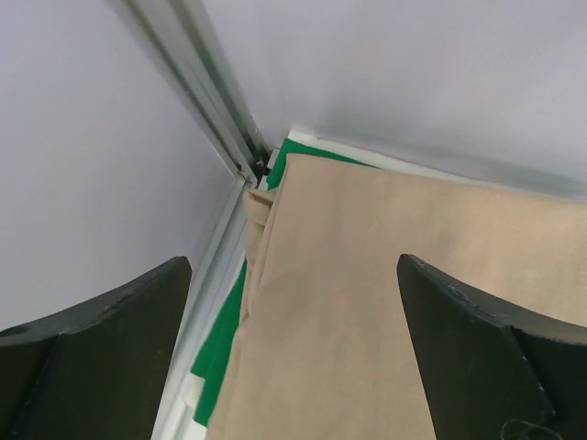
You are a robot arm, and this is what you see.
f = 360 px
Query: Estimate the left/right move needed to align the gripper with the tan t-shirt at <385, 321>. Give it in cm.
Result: 5.8 centimetres right.
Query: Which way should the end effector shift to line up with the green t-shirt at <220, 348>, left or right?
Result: Left, no doubt.
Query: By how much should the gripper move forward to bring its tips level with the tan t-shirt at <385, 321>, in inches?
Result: Something like 0.4 inches.
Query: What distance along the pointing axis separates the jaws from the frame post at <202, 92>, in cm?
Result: Approx. 14.8 centimetres.
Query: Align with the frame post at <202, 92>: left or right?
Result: Pretty sure it's left.
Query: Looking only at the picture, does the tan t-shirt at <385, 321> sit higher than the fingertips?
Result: No.
